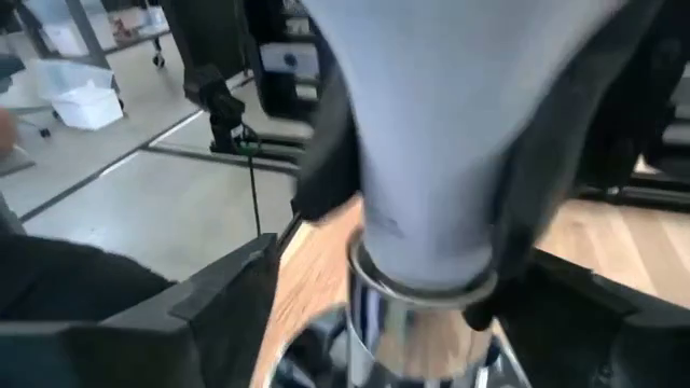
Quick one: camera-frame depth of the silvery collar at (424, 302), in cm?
The silvery collar at (424, 302) sits about 8.1 centimetres away.
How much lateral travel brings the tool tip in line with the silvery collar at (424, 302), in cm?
Something like 0.9 centimetres to the right.
